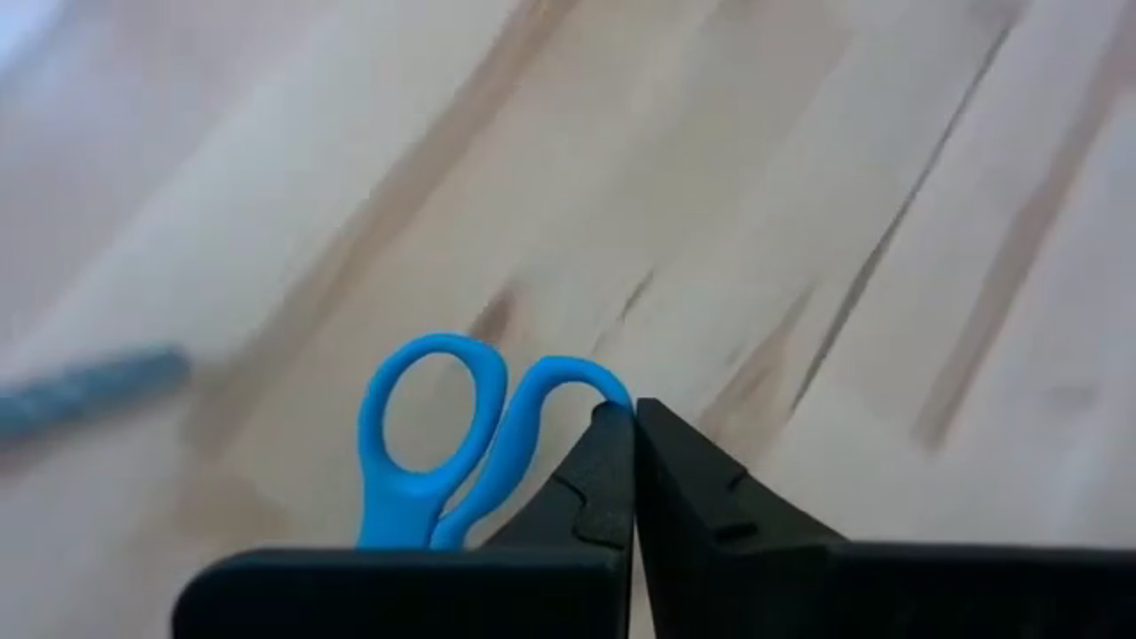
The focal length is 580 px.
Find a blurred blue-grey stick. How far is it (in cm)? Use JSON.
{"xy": [89, 394], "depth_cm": 13.6}
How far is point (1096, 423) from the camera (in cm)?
17.7
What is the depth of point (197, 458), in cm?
14.1
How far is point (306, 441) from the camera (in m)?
0.14
